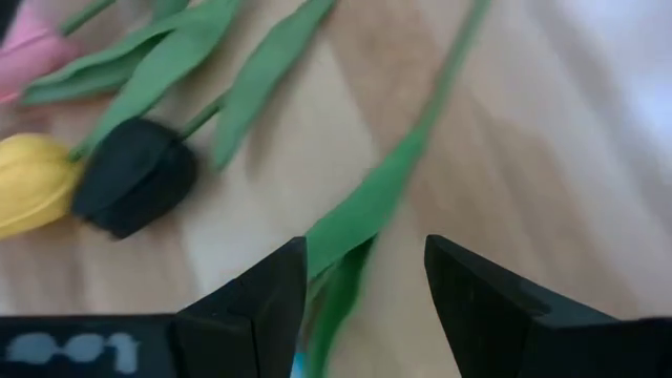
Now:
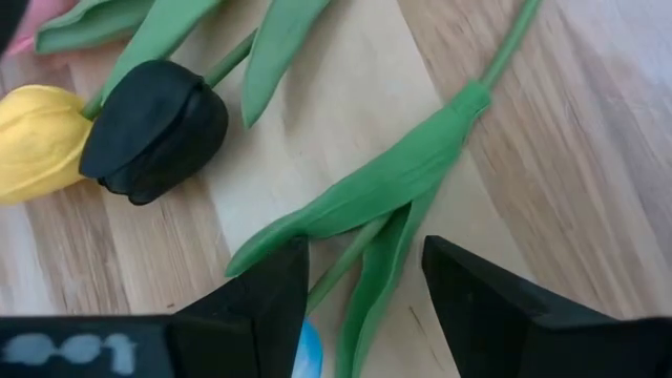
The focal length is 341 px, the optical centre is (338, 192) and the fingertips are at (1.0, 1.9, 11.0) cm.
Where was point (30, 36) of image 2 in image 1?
[16, 91]
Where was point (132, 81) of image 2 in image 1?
[119, 135]
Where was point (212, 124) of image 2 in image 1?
[187, 171]
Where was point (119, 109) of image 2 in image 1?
[107, 158]
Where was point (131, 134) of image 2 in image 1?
[117, 179]
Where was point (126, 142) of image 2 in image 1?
[114, 184]
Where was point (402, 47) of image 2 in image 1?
[346, 109]
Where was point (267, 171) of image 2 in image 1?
[233, 211]
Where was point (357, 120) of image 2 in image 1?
[310, 169]
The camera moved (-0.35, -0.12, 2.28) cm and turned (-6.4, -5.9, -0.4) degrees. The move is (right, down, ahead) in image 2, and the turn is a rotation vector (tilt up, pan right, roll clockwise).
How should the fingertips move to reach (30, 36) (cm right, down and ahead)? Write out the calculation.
Match in image 1: (16, 91)
Lens distortion: small
With the camera's turn undone = (16, 91) rotated by (6.4, 5.9, 0.4) degrees = (67, 57)
Parallax in x = 67 - 30 = 37 px
Pixels from centre = 67 - 338 = -271 px
Depth = (focal length × move right - pixels from centre × move ahead) / parallax = (341 × (-0.35) - (-271) × 2.28) / 37 = (-119.35 - (-617.88)) / 37 = 498.53 / 37 = 13.5 cm
Right of the camera ≈ -12.3 cm
Down from the camera ≈ -6.3 cm
From the fingertips = (right, down, depth) - fingertips = (-12.3, -6.3, 13.5) - (1.0, 1.9, 11.0) = (-13.3, -8.2, 2.5) cm
Between the fingers? no
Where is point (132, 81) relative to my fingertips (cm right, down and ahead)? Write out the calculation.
Match in image 1: (119, 135)
Lens distortion: small
With the camera's turn undone = (119, 135) rotated by (6.4, 5.9, 0.4) degrees = (162, 98)
Parallax in x = 162 - 132 = 30 px
Pixels from centre = 162 - 338 = -176 px
Depth = (focal length × move right - pixels from centre × move ahead) / parallax = (341 × (-0.35) - (-176) × 2.28) / 30 = (-119.35 - (-401.28)) / 30 = 281.93 / 30 = 9.4 cm
Right of the camera = (x - centre x) × depth / focal length = (132 - 338) × 9.4 / 341 = -5.7 cm
Down from the camera = (y - centre y) × depth / focal length = (81 - 192) × 9.4 / 341 = -3.1 cm
From the fingertips = (right, down, depth) - fingertips = (-5.7, -3.1, 9.4) - (1.0, 1.9, 11.0) = (-6.7, -5.0, -1.6) cm
Between the fingers? no
